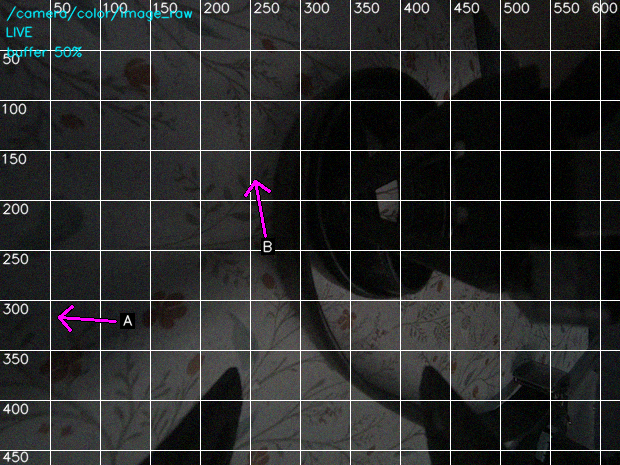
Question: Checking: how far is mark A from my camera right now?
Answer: ~0.105 m.

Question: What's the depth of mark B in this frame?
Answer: ~0.138 m.

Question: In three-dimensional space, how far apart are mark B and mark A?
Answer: ~0.092 m.

